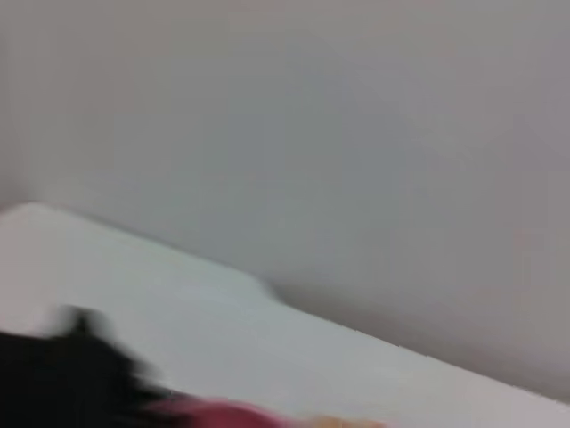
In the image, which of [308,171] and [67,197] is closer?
[308,171]

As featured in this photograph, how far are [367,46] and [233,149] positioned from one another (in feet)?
0.493

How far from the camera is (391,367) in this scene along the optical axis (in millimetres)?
429

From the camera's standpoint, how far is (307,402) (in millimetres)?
403

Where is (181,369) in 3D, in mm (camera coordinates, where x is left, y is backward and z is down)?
(88, -436, 124)

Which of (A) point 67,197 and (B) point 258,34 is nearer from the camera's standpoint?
(B) point 258,34

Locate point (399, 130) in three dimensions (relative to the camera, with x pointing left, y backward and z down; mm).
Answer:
(-76, -381, -60)

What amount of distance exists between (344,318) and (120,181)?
26.3cm

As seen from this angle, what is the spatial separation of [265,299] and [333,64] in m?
0.232

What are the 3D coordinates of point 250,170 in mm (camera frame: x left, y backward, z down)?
(35, -463, -38)

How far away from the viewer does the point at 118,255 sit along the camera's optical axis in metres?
0.577

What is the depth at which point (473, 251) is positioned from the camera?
1.323ft

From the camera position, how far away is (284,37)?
1.263 feet

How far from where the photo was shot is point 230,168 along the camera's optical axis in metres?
0.472

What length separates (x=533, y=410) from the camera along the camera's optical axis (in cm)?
39.0

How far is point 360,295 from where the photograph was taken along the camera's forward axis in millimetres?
477

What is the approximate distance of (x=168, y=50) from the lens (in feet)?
1.435

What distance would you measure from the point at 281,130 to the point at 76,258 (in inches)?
11.40

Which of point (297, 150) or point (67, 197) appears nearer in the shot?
point (297, 150)

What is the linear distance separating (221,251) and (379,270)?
165 millimetres

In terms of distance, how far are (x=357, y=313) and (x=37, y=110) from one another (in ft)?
1.241
